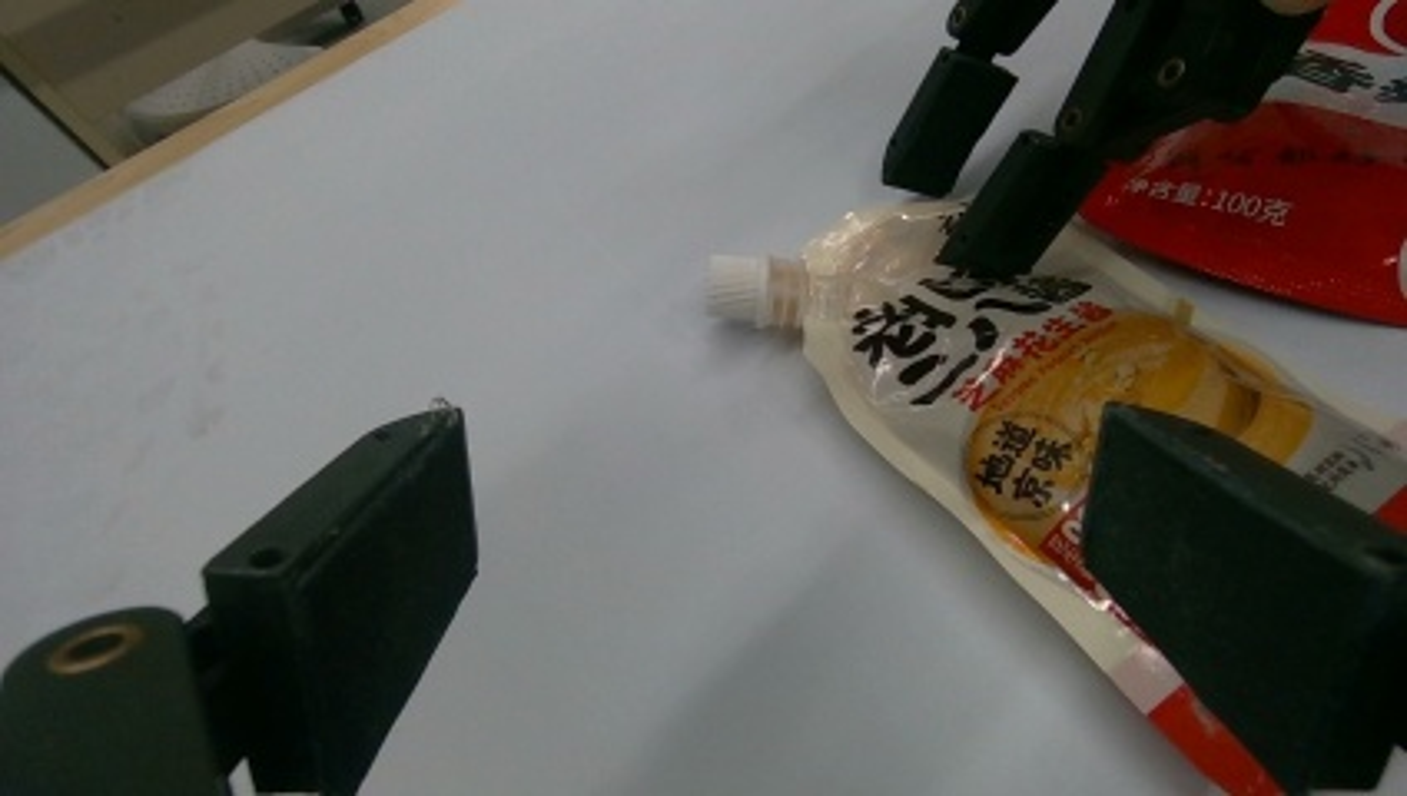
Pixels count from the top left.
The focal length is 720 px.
Can you estimate how wide the white cap at (754, 283) actually is in centimeters? Somewhere near 2.6 centimeters.
